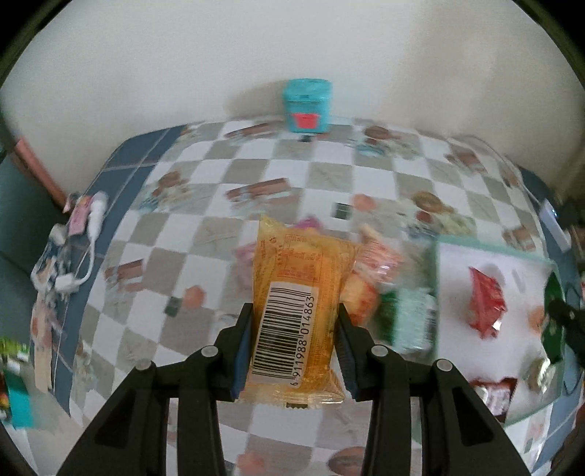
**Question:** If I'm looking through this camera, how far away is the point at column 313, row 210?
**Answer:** 28.5 centimetres

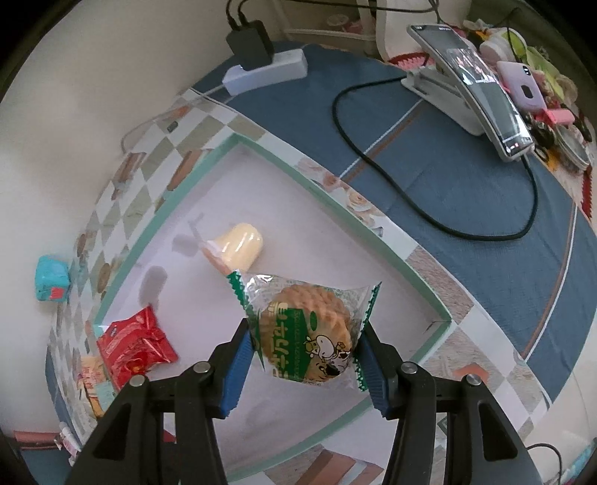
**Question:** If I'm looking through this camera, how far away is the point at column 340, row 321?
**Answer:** 9.5 centimetres

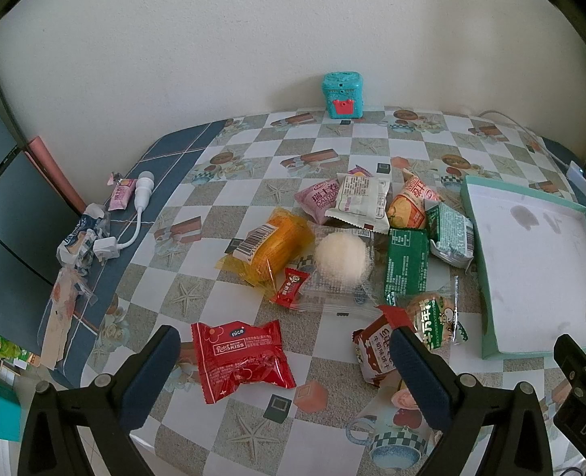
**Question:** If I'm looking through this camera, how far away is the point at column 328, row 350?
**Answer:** 21.0 centimetres

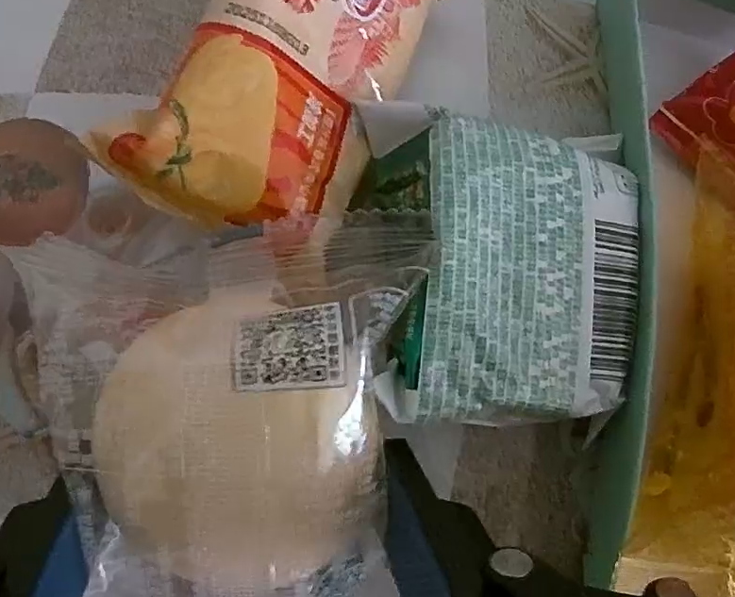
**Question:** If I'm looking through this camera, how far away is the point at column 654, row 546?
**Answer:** 9.4 centimetres

